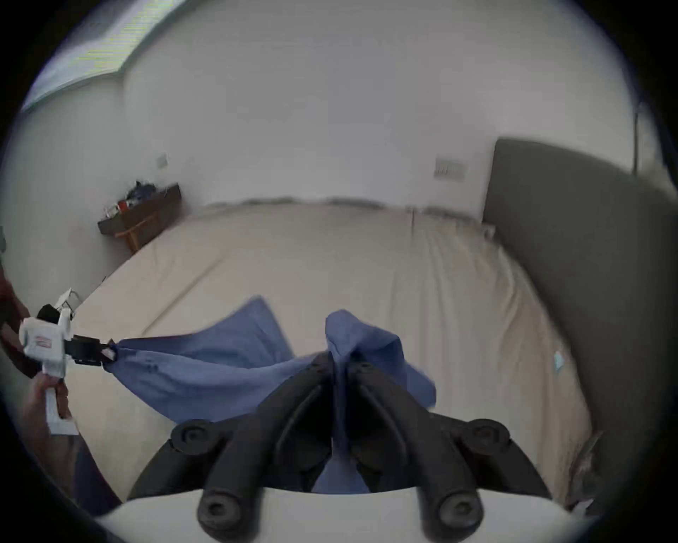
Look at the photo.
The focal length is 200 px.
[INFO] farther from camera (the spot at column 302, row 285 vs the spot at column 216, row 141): spot at column 216, row 141
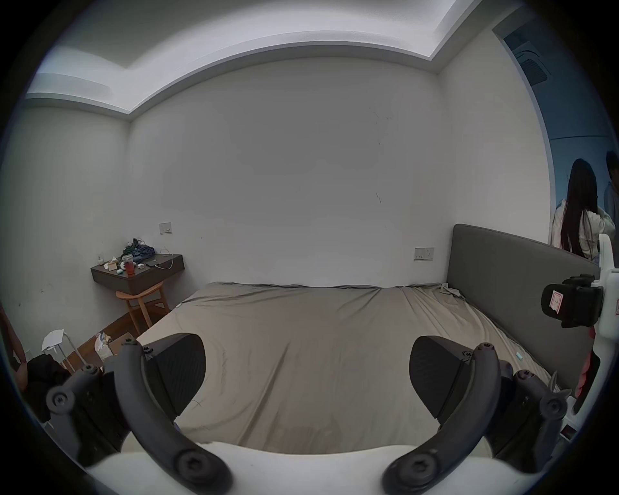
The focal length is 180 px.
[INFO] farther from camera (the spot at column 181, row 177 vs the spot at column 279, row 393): spot at column 181, row 177
